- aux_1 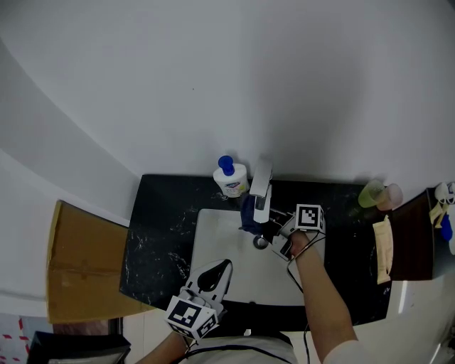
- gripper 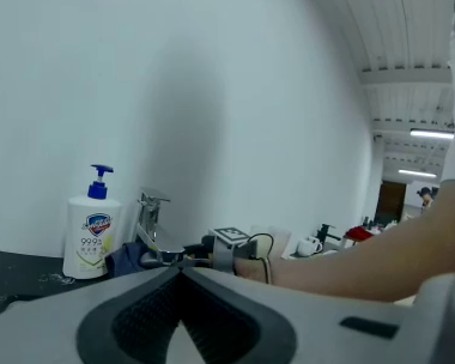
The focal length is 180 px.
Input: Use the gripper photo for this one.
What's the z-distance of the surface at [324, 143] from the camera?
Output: Roughly 1.095m.
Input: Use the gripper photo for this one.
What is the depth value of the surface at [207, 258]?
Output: It's about 0.270m away.
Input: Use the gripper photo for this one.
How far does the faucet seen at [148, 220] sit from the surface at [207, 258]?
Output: Close to 0.121m.
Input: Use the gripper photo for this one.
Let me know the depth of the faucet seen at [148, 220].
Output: About 0.293m from the camera.
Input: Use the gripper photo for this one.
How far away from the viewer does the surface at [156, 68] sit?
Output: Its depth is about 0.339m.
